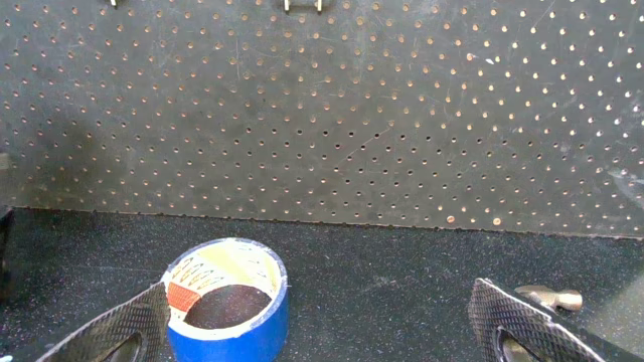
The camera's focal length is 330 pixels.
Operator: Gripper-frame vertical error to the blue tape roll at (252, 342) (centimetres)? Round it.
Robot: 11 centimetres down
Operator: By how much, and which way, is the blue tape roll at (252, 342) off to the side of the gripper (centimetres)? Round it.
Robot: 4 centimetres left
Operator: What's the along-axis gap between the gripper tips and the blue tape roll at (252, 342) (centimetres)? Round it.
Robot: 6 centimetres
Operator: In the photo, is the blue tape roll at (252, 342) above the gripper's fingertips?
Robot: no
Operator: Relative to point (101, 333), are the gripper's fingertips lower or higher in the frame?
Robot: higher
